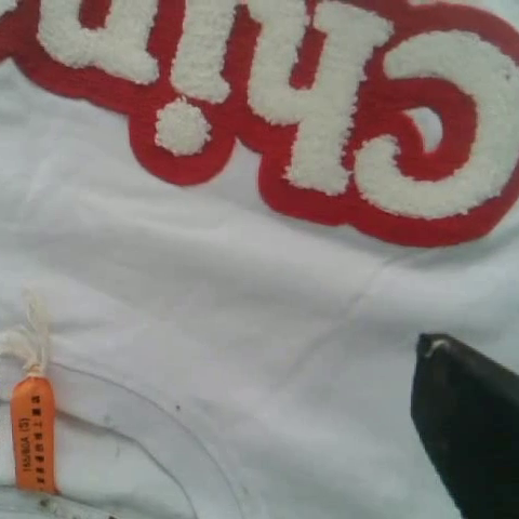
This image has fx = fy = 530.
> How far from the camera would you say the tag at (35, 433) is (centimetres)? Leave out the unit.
18.3
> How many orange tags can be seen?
Just one
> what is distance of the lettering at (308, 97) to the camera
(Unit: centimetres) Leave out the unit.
18.9
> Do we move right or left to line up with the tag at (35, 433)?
left
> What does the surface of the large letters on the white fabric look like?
The letters have a fuzzy, looped texture like terry cloth.
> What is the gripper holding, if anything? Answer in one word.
Nothing
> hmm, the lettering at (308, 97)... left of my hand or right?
right
